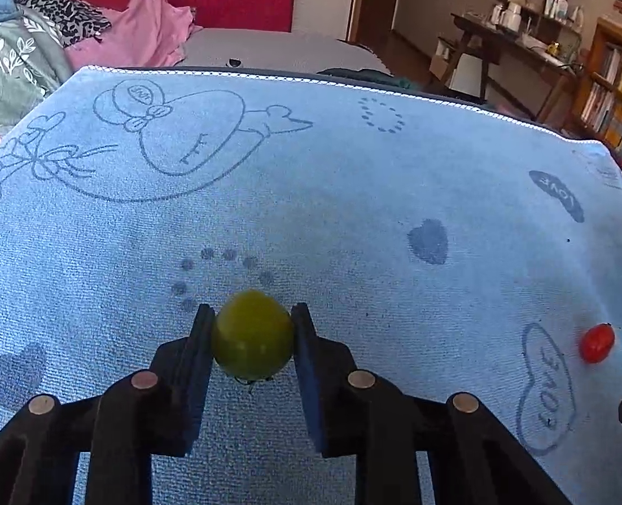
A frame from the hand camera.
green tomato (x, y) = <253, 333>
depth at point <271, 124> (inches) = 10.2
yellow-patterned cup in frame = no
point <507, 310>–point <358, 8> distance (inches) = 132.5
distance from camera to the blue towel at <312, 190> (inches) = 8.6
desk position in the image = <509, 44>
